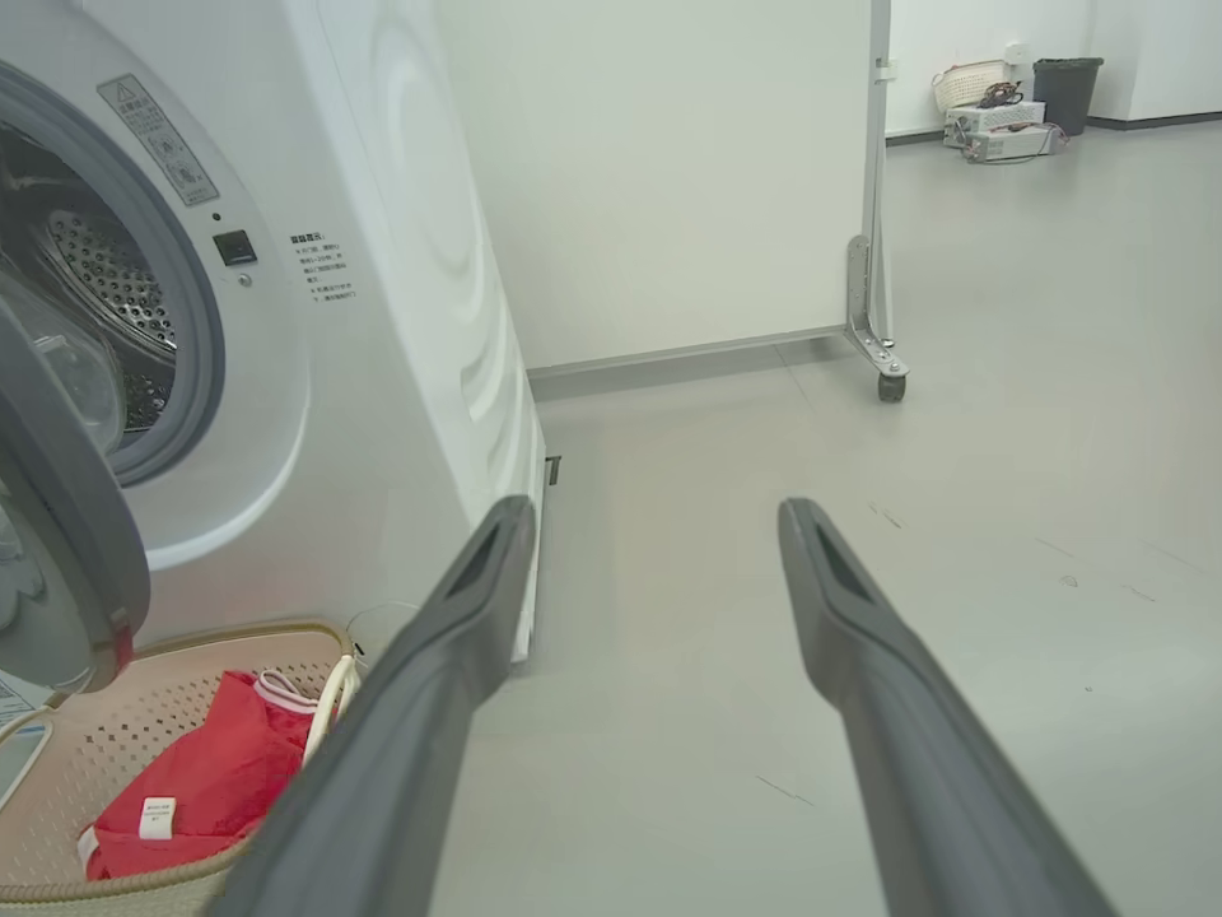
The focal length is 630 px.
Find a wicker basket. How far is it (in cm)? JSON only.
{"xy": [964, 80], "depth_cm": 300.6}
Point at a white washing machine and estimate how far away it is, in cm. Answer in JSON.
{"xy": [149, 199], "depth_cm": 40.4}
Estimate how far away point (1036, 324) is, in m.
1.201
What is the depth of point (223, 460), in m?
0.522
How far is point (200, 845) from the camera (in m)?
0.490
